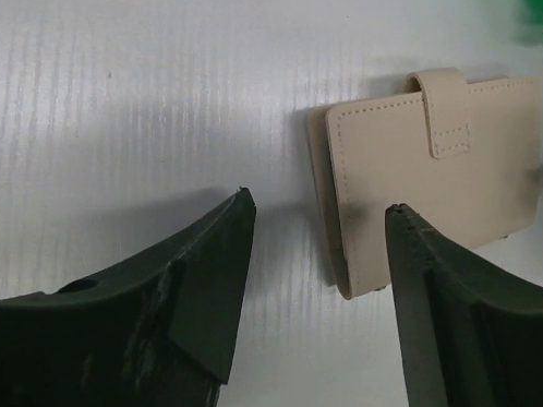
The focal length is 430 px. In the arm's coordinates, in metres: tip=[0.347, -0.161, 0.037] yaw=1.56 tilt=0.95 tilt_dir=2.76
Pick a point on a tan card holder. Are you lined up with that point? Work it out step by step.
Tan card holder: pixel (449, 148)
Spot straight below the gripper: (294, 207)
Offset right in the picture ≈ 0.058 m
Offset up in the picture ≈ 0.023 m
Picture right, in the arm's axes = (cos(yaw), sin(yaw)) = (cos(1.56), sin(1.56)) = (0.011, 1.000)
Picture up, in the arm's axes = (-sin(yaw), cos(yaw)) = (-1.000, 0.011)
Move = offset right * picture right + offset up * picture up = 0.058 * (0.011, 1.000) + 0.023 * (-1.000, 0.011) = (-0.022, 0.058) m
Goal = tip + move = (0.347, -0.161) + (-0.022, 0.058) = (0.325, -0.103) m
Length of the move = sqrt((-0.022)^2 + 0.058^2) = 0.062 m
Lined up (within 0.02 m)? 0.062 >= 0.02, so no
